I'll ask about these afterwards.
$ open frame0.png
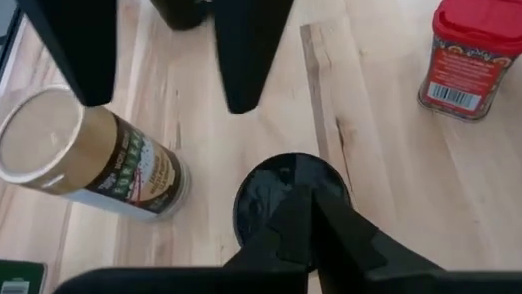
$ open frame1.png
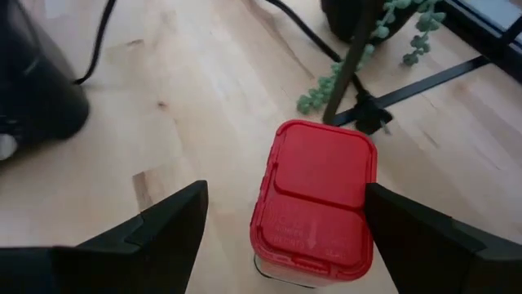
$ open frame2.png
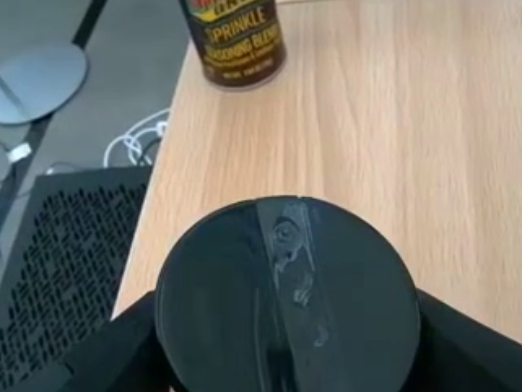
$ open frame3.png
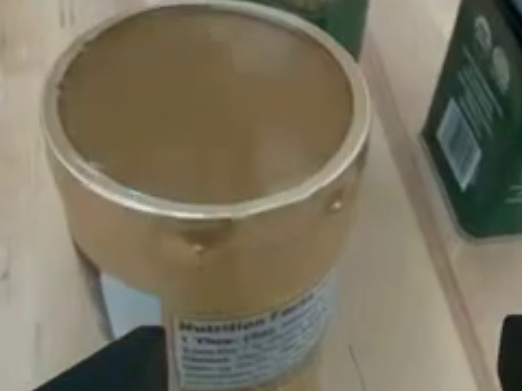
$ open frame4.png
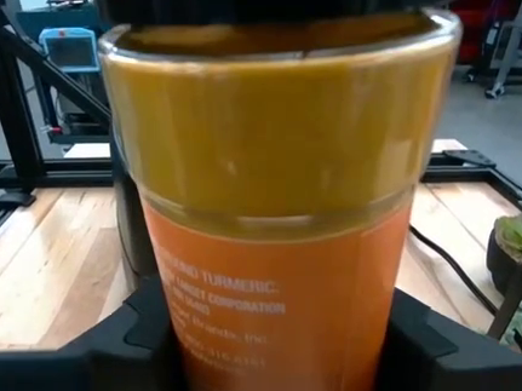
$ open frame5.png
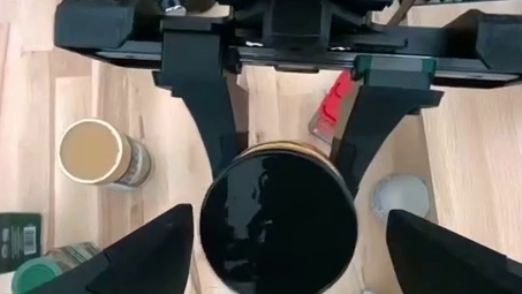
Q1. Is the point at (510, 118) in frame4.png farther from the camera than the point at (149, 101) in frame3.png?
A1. Yes.

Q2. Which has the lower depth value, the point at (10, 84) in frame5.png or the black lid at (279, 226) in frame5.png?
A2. The black lid at (279, 226) in frame5.png.

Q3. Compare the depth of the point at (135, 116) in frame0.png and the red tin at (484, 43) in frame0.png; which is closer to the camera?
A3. The red tin at (484, 43) in frame0.png.

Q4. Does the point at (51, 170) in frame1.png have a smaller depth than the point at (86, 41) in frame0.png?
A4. No.

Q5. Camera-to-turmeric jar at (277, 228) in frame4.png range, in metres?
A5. 0.050 metres.

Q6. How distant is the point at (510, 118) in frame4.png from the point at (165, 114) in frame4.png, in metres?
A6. 3.923 metres.

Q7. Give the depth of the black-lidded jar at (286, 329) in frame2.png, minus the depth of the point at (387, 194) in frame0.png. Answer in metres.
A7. -0.128 metres.

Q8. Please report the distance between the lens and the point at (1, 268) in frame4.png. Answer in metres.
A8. 0.431 metres.

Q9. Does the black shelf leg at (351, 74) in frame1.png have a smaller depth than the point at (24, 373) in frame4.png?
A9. No.

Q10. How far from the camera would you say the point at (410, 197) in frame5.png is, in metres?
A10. 0.403 metres.

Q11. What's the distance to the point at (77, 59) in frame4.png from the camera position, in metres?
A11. 2.126 metres.

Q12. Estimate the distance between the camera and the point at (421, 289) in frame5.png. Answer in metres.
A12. 0.087 metres.

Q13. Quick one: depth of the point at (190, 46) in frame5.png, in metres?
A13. 0.134 metres.

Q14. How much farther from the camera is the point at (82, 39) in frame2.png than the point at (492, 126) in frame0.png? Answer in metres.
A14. 1.743 metres.

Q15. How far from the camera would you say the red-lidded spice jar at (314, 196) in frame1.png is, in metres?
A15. 0.102 metres.

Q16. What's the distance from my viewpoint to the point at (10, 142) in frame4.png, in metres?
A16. 0.556 metres.

